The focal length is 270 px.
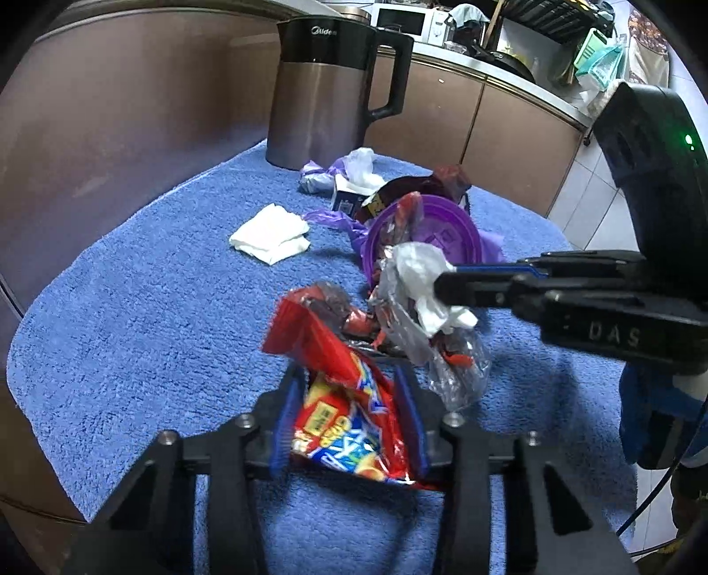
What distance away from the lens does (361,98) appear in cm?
31.6

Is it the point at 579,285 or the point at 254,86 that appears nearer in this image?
the point at 579,285

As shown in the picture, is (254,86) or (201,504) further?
(254,86)

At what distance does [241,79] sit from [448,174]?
0.377m

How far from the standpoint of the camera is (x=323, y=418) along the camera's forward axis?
0.097 m

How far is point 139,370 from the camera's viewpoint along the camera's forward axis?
0.129m

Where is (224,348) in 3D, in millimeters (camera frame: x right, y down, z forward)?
(-78, 31, 153)

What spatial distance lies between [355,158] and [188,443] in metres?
0.253

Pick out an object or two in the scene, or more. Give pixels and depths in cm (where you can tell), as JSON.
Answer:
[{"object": "folded white napkin", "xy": [270, 235], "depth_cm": 22.5}, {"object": "red snack bag", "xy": [345, 398], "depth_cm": 10.2}, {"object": "blue towel", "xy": [133, 332], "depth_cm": 14.6}, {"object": "steel kettle", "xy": [323, 89], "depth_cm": 28.0}, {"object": "tiled floor", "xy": [593, 212]}]

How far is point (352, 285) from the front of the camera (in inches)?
8.17

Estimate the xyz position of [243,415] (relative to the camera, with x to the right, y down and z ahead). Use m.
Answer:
(-0.035, 0.038, 0.077)

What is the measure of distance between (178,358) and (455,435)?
0.157m

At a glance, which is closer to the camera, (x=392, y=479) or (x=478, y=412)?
(x=392, y=479)

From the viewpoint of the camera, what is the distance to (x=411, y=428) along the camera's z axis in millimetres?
81

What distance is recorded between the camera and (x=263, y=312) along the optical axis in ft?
0.585

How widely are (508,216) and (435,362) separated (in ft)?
1.108

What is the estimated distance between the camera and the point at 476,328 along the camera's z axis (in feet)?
0.639

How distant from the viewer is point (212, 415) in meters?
0.123
